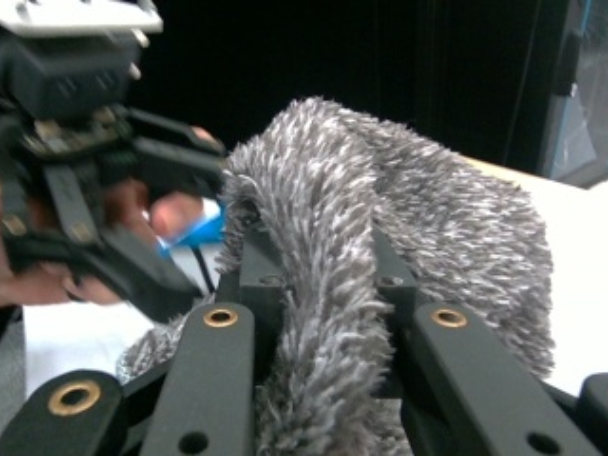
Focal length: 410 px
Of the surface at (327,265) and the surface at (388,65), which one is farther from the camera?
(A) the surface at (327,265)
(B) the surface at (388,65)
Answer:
(B)
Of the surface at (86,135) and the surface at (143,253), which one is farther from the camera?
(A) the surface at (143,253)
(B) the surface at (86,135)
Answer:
(B)
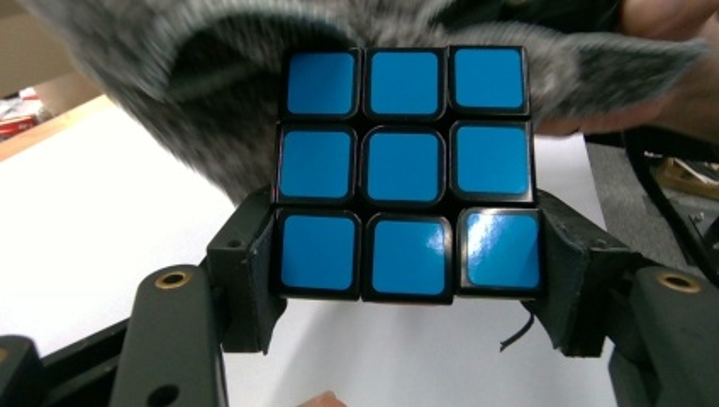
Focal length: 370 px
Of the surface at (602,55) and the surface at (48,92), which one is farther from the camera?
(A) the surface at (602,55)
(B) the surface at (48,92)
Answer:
(B)
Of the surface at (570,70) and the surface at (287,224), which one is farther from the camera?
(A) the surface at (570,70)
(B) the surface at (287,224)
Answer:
(A)
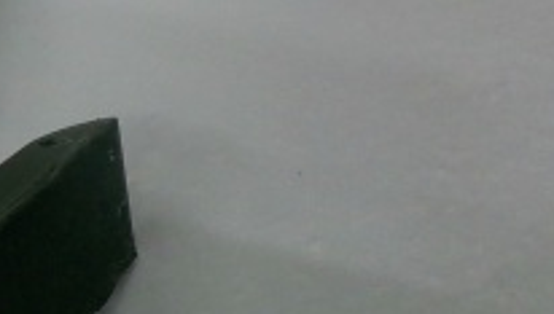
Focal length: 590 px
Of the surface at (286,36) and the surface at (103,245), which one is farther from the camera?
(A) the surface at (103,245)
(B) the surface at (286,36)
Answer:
(B)
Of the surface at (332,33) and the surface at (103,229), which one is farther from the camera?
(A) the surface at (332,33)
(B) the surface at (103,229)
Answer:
(A)
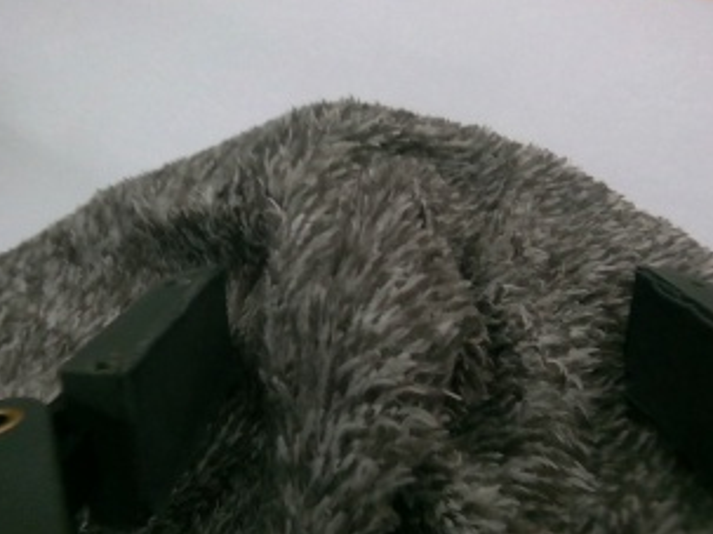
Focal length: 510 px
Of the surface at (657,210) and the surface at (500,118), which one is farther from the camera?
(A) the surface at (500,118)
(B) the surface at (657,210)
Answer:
(A)
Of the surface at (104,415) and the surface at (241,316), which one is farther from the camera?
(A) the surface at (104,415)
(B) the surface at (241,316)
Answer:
(B)
